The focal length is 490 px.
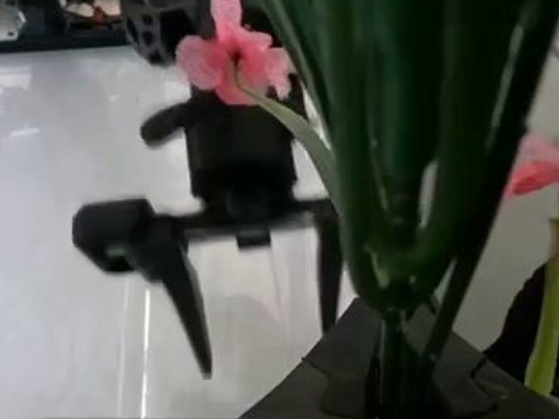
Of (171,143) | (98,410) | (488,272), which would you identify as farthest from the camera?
(488,272)

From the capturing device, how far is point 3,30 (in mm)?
742

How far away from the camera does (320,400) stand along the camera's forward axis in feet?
0.20

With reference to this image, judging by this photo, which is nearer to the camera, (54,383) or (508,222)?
(54,383)

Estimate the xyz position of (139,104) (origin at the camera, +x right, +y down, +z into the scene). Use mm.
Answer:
(-174, -131, 644)

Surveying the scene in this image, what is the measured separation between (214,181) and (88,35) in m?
0.58

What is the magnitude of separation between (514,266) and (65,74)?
1.49m

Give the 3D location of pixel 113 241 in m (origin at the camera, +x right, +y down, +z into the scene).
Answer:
(-0.090, 0.018, 0.278)

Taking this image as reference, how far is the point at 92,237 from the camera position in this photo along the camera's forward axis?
0.28 metres

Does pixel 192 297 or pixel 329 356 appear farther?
pixel 192 297

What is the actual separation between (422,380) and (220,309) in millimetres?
355

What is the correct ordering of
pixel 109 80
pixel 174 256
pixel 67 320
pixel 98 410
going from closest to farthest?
pixel 174 256
pixel 98 410
pixel 67 320
pixel 109 80

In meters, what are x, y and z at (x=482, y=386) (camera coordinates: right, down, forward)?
(0.027, 0.024, 0.062)

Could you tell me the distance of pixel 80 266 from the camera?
0.45 m

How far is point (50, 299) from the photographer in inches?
16.75

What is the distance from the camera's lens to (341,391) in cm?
6.3

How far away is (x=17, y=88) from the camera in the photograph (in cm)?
66.9

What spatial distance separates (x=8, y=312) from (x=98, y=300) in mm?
69

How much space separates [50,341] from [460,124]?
40.5 centimetres

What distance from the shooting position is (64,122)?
0.61 metres

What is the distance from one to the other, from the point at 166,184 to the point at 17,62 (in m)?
0.35

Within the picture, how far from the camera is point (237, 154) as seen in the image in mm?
276

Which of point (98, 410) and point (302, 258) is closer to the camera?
point (98, 410)
